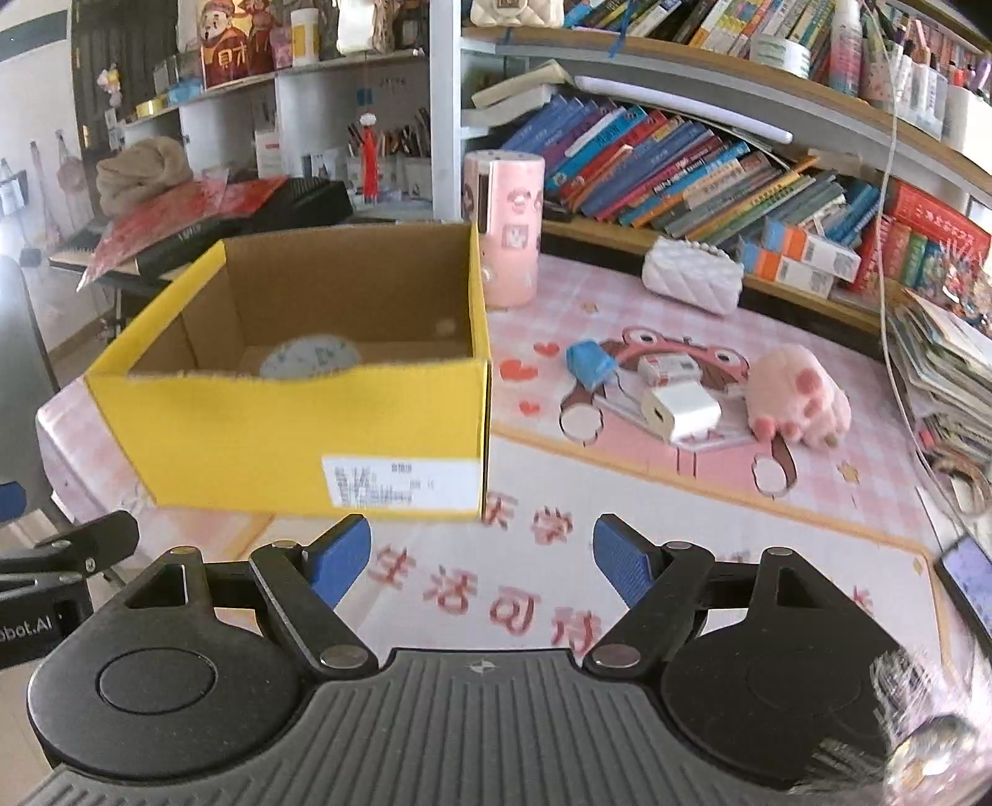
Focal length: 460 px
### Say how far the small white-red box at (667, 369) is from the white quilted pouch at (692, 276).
6.9 inches

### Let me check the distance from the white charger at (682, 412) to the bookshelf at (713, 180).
16.8 inches

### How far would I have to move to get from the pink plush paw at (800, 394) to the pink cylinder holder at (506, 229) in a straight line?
12.2 inches

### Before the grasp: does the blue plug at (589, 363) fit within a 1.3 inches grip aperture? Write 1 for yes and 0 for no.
0

